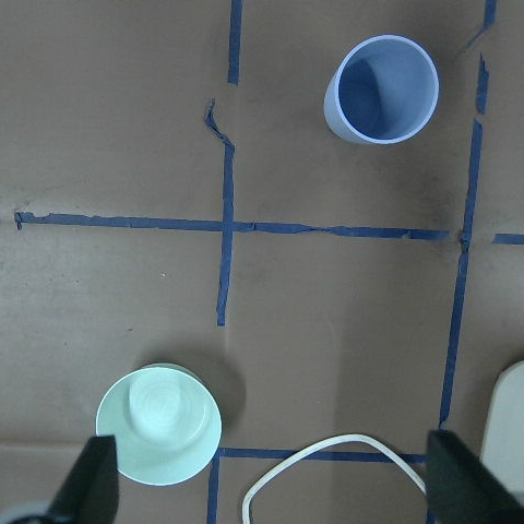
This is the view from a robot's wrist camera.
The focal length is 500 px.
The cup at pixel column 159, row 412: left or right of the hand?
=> left
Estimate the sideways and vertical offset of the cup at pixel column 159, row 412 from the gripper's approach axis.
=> left: 8.7 centimetres / down: 13.0 centimetres
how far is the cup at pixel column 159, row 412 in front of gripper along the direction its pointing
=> 35.1 centimetres
